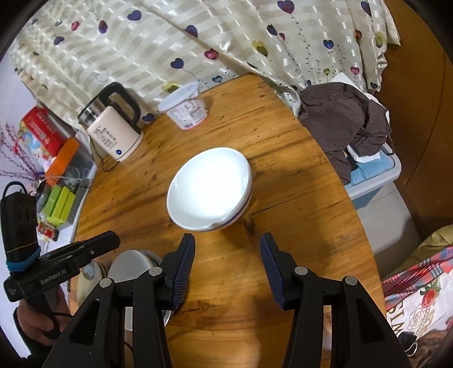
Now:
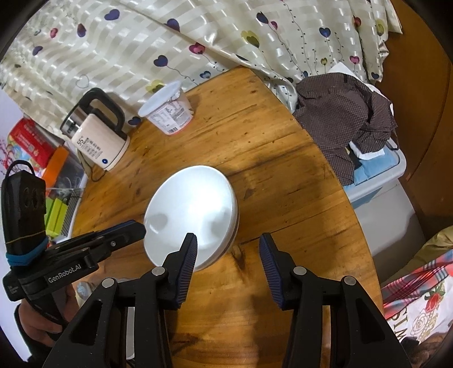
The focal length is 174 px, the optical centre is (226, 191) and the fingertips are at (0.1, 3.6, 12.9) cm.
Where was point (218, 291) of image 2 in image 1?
[231, 256]
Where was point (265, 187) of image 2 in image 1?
[272, 170]
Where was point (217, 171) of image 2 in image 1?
[236, 152]
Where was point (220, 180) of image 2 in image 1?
[237, 160]
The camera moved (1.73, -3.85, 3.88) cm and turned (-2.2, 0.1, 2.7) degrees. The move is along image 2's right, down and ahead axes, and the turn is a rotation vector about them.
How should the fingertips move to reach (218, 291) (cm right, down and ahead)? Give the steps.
Same point in image 1: (231, 256)
Lens distortion: too large to triangulate
Depth ≈ 17.0 cm
Right of the camera ≈ -0.8 cm
Down from the camera ≈ 11.0 cm
From the fingertips = (right, down, depth) - fingertips = (-0.8, 11.0, 17.0) - (0.1, 3.6, 12.9) = (-0.9, 7.4, 4.1) cm
Is that point where the fingertips would close? no
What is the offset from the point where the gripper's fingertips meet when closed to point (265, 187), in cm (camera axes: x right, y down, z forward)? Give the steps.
Same point in image 1: (272, 170)
Lens distortion: small
Without the rotation = (272, 170) rotated by (2.2, -0.1, -2.7) degrees = (271, 161)
Disparity in y = 161 - 187 = -26 px
Pixels from centre = 161 - 191 = -30 px
Depth = (focal length · move down - pixels from centre · move ahead) / disparity = (174 · (-3.85) - (-30) · 3.88) / (-26) = (-669.9 - (-116.4)) / (-26) = -553.5 / (-26) = 21.3 cm
Right of the camera ≈ 5.0 cm
Down from the camera ≈ -0.6 cm
From the fingertips = (right, down, depth) - fingertips = (5.0, -0.6, 21.3) - (0.1, 3.6, 12.9) = (4.9, -4.2, 8.4) cm
Is that point where the fingertips would close? no
